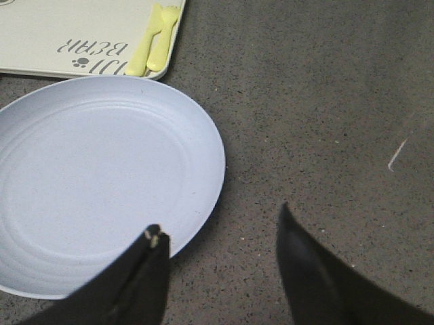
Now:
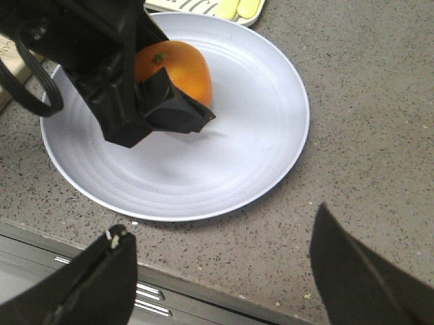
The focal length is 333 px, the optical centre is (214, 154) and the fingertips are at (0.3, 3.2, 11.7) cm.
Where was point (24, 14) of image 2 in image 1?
out of view
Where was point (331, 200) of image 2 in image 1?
[262, 230]
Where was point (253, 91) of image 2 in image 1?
[172, 139]
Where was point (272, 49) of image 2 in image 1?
[183, 97]
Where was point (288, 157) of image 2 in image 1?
[210, 198]
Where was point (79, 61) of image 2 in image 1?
out of view
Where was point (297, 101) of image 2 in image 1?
[212, 142]
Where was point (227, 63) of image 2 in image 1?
[142, 117]
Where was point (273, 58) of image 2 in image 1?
[186, 105]
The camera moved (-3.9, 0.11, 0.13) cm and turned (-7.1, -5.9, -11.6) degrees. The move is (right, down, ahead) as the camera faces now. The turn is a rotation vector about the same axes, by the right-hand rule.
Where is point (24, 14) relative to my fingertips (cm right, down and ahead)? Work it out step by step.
Same point in image 1: out of view, so can't triangulate
Estimated depth ≈ 16.5 cm
Right of the camera = (x - centre x) · depth / focal length = (24 - 214) · 16.5 / 333 = -9.4 cm
Down from the camera = (y - centre y) · depth / focal length = (14 - 154) · 16.5 / 333 = -6.9 cm
Offset = (right, down, depth) - fingertips = (-9.4, -6.9, 16.5) - (0.3, 3.2, 11.7) = (-9.7, -10.1, 4.8) cm
Between the fingers? no
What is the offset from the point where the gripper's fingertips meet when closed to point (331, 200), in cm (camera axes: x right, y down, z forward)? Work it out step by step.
Same point in image 1: (262, 230)
Lens distortion: small
Without the rotation = (262, 230) rotated by (7.1, 5.9, 11.6) degrees = (284, 200)
Parallax in x = 284 - 331 = -47 px
Pixels from centre = 284 - 214 = 70 px
Depth = (focal length · move right - pixels from centre · move ahead) / parallax = (333 · (-3.9) - 70 · 0.13) / (-47) = (-1298.7 - 9.1) / (-47) = -1307.8 / (-47) = 27.8 cm
Right of the camera = (x - centre x) · depth / focal length = (331 - 214) · 27.8 / 333 = 9.8 cm
Down from the camera = (y - centre y) · depth / focal length = (200 - 154) · 27.8 / 333 = 3.8 cm
Offset = (right, down, depth) - fingertips = (9.8, 3.8, 27.8) - (0.3, 3.2, 11.7) = (9.5, 0.6, 16.1) cm
Between the fingers? no
